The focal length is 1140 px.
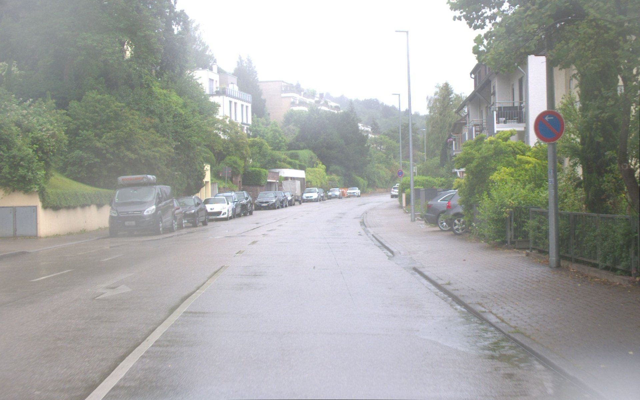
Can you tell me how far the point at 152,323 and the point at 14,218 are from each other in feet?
97.3

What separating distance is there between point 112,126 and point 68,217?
12070 millimetres

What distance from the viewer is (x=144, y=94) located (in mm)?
60634

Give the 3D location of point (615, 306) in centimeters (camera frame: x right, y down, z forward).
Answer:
(368, 136, 1409)

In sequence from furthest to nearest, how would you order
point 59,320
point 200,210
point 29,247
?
point 200,210
point 29,247
point 59,320

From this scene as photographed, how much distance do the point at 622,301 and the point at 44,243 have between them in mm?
25250

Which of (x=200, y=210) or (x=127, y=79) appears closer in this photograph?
(x=200, y=210)

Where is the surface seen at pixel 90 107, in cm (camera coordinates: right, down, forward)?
(-1108, -427, 5561)

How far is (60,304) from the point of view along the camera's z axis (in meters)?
15.6

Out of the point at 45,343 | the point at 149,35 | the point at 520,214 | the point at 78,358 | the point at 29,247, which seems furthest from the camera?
the point at 149,35

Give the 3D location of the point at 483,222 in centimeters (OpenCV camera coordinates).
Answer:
(470, 74, 3248)

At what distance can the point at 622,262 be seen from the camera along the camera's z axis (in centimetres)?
1749

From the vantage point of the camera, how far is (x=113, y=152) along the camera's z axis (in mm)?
54889

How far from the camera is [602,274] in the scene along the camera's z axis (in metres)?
18.4

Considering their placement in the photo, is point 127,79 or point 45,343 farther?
point 127,79

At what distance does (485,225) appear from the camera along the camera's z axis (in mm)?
30836

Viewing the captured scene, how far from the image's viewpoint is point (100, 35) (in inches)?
2309

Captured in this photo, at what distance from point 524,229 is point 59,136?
2503 centimetres

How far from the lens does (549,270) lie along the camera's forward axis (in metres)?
20.4

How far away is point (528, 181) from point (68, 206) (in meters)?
19.6

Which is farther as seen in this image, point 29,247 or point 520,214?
point 29,247

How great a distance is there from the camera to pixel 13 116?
41633 mm

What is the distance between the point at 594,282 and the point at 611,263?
0.67 m
